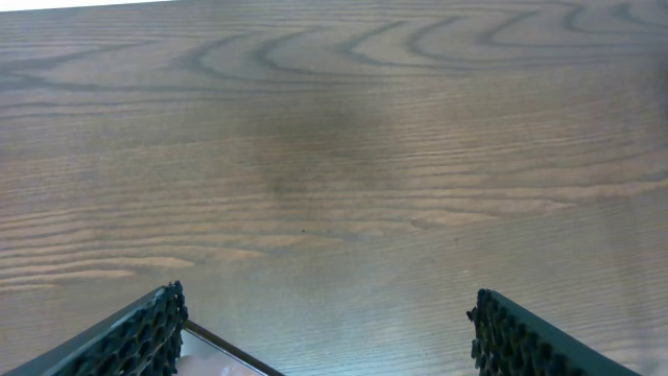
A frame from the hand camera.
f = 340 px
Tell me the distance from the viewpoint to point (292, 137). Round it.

Around 41 cm

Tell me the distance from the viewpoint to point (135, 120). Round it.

Around 40 cm

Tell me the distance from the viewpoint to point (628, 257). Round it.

Around 40 cm

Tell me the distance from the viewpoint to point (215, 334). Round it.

Around 34 cm

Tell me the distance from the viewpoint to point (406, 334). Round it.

Around 36 cm

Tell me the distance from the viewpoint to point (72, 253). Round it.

Around 35 cm

